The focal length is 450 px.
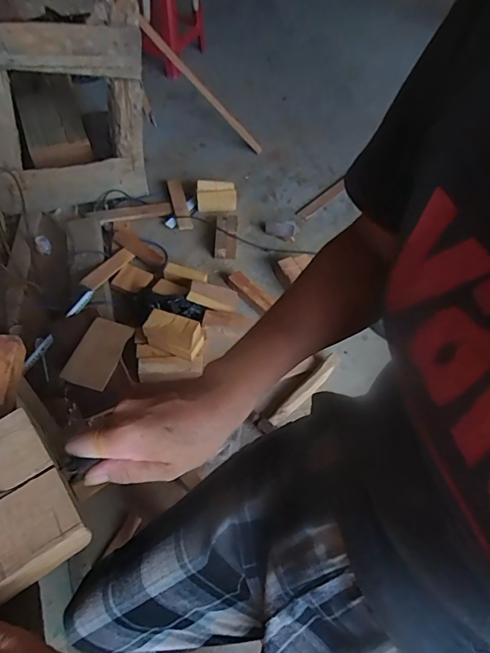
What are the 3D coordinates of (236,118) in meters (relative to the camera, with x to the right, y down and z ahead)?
(-0.044, -0.871, 1.962)

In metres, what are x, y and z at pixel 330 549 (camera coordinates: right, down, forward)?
(0.066, 0.173, 0.338)

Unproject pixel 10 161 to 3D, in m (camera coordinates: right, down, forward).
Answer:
(-0.752, -0.524, 1.414)

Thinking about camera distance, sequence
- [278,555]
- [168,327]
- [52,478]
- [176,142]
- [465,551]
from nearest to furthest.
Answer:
1. [465,551]
2. [52,478]
3. [278,555]
4. [168,327]
5. [176,142]

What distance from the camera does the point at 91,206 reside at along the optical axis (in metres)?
1.585

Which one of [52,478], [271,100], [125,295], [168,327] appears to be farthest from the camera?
[271,100]

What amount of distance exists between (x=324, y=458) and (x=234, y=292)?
1.001 meters

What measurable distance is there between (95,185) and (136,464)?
1.438 metres

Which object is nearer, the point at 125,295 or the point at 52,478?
the point at 52,478

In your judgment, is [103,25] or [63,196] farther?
[63,196]

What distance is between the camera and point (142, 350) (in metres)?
1.186

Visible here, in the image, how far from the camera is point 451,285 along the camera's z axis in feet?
0.740

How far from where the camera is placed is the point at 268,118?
206.1cm

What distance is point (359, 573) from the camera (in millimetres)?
313

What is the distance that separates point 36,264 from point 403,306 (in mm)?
1444

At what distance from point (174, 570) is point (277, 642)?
0.119 meters

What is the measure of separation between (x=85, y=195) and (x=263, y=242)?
0.644 metres

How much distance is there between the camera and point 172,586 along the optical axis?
1.374 feet

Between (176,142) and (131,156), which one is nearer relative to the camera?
(131,156)

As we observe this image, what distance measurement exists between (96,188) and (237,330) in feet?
2.443

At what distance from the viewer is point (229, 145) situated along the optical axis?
196.0cm

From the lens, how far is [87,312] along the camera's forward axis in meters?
1.248

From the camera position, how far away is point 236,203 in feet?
5.387
